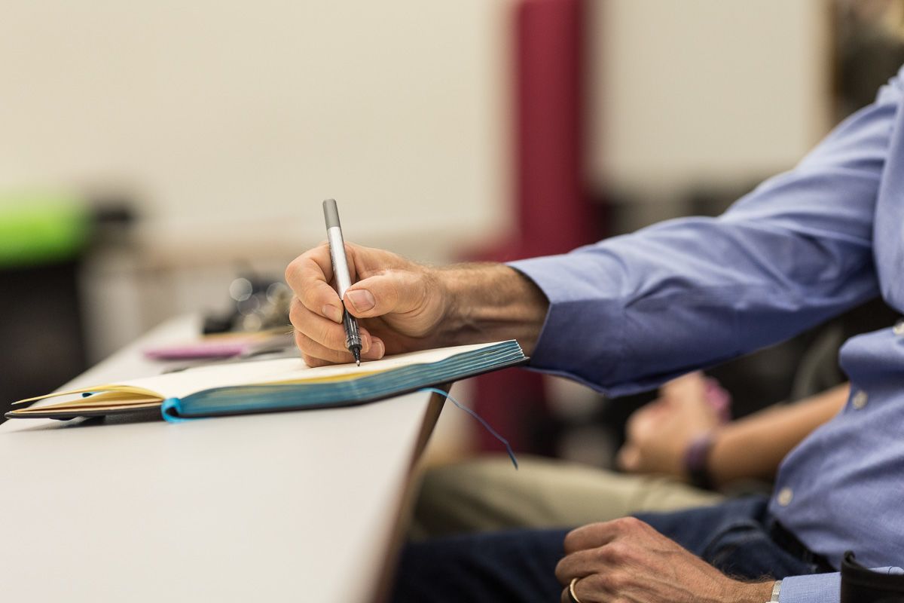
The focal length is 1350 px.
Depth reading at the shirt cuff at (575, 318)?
approx. 81.5 centimeters
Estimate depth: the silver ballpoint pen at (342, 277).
approx. 71.3 centimeters
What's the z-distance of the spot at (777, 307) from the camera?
approx. 86.6 centimeters
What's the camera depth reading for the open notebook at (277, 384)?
approx. 65.0 centimeters
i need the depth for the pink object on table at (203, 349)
approx. 89.2 centimeters
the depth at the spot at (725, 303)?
approx. 85.6 centimeters
